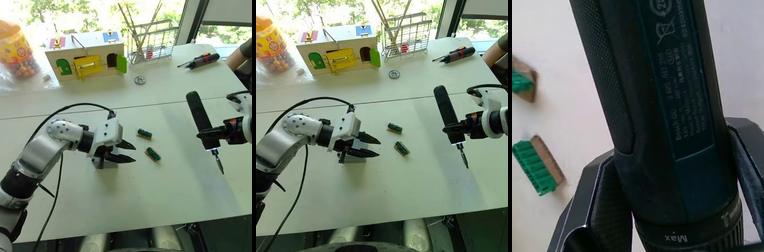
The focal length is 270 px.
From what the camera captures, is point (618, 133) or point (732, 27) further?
point (732, 27)

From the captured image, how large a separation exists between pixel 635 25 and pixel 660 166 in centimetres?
3.5

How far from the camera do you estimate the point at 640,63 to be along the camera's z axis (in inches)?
2.39

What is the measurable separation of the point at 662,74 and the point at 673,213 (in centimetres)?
3.8

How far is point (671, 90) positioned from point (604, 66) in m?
0.017

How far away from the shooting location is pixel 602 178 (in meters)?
0.075

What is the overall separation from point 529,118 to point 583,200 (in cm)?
16.3

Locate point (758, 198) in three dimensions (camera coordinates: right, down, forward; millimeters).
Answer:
(29, 17, 61)

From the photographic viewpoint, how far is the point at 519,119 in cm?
22.0

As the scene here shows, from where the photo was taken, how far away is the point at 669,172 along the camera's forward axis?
69mm

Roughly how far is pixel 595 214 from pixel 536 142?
16.7cm

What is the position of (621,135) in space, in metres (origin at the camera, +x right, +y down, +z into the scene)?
(-0.004, 0.003, 0.070)

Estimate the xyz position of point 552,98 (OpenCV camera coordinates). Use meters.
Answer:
(-0.062, -0.020, 0.197)

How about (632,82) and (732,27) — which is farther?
(732,27)

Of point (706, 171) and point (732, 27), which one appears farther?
point (732, 27)

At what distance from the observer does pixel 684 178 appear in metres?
0.069

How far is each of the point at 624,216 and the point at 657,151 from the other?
25 mm

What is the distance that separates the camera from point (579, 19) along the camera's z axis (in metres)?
0.065

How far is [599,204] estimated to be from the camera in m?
0.067

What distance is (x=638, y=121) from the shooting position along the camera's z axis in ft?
0.214

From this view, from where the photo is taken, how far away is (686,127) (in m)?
0.066
